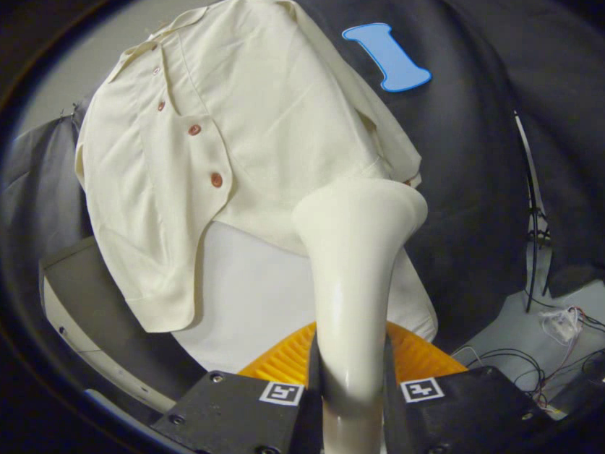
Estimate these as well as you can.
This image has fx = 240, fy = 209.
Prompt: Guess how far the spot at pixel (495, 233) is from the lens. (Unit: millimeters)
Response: 562 millimeters

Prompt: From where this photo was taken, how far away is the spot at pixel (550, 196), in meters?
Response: 0.431 meters

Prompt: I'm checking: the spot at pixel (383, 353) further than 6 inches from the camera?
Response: No

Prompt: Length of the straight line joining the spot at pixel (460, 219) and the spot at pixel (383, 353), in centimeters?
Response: 59.7 centimeters

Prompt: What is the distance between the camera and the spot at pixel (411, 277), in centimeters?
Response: 20.0 centimeters

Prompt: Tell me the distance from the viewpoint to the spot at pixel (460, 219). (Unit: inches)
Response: 21.3 inches

